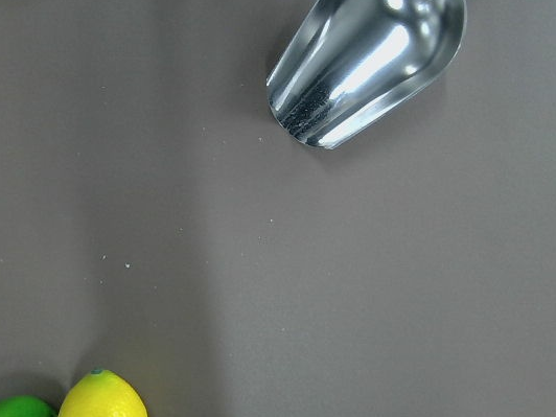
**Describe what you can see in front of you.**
I'm looking at a mostly empty, grey-brown surface with a few tiny pale specks on it. A shiny metal scoop lies near the top, cut off by the edge of the view. In the bottom left corner are a yellow, lemon-like object and part of a green rounded one, both also cut off.

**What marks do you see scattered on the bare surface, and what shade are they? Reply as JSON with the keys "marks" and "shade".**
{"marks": "tiny specks", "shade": "pale"}

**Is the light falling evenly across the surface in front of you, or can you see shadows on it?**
It isn't even, as soft shadows darken parts of the surface, especially towards the left.

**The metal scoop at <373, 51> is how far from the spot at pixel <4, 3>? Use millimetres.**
279 mm

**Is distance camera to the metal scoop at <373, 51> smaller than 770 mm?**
yep

